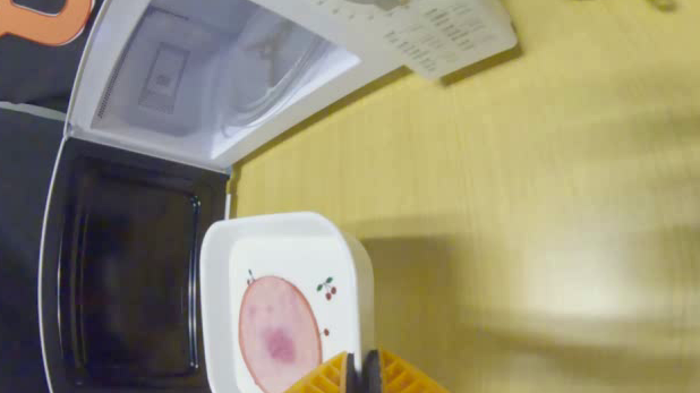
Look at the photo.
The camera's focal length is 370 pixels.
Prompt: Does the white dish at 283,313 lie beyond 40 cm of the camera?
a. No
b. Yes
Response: a

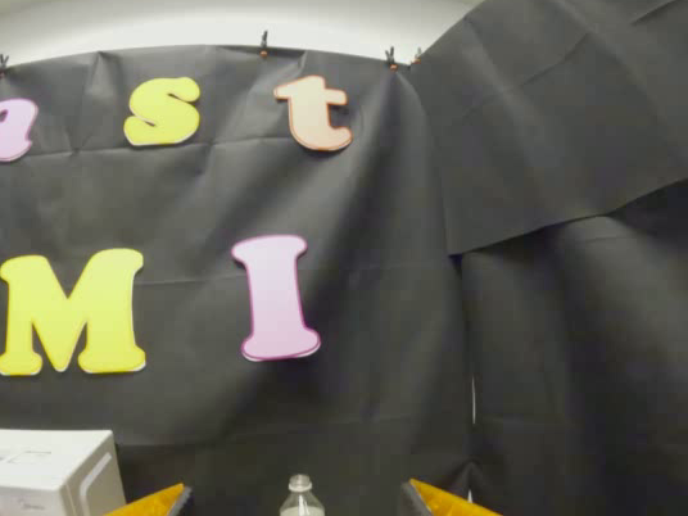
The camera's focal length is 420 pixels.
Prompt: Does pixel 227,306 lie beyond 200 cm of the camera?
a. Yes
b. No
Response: b

